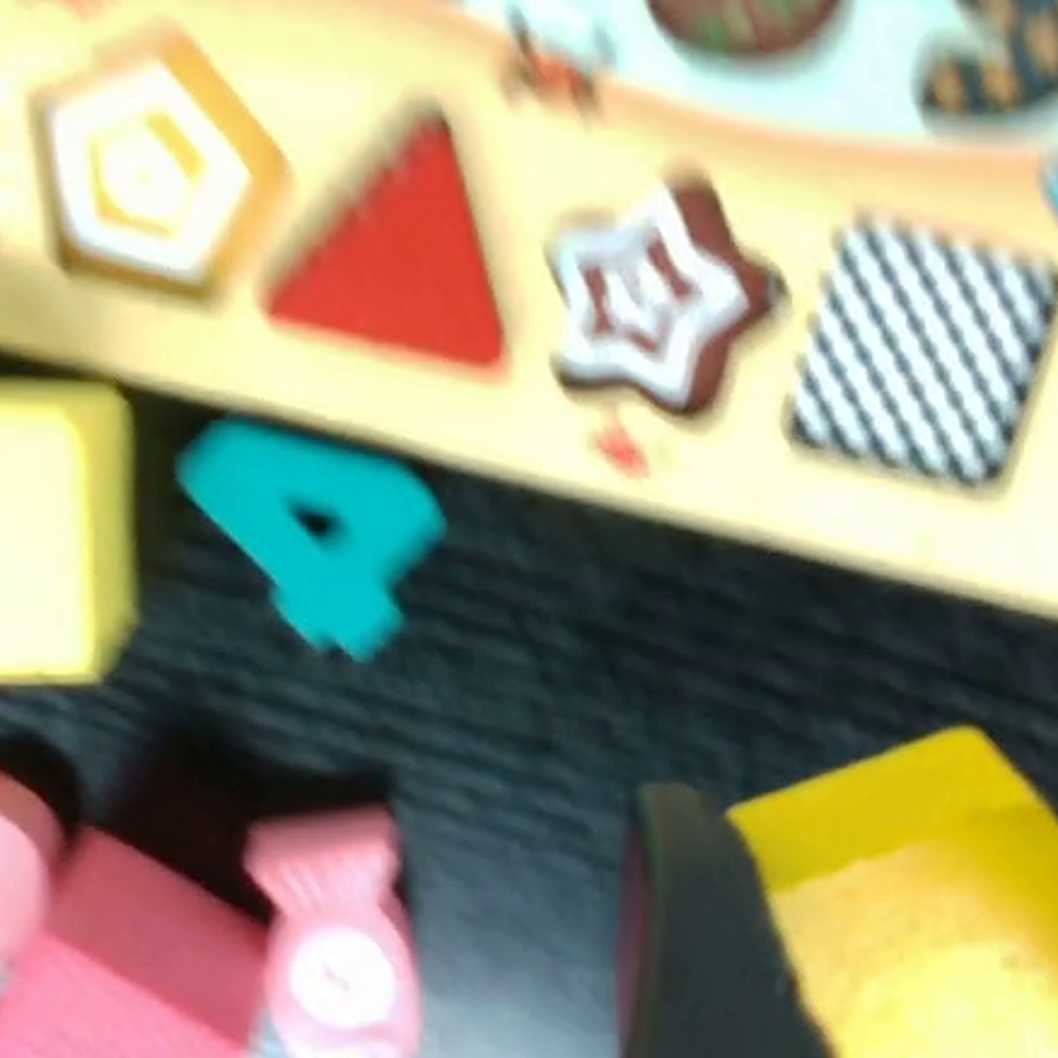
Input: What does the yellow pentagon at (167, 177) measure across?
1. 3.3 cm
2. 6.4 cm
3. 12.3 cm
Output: 1
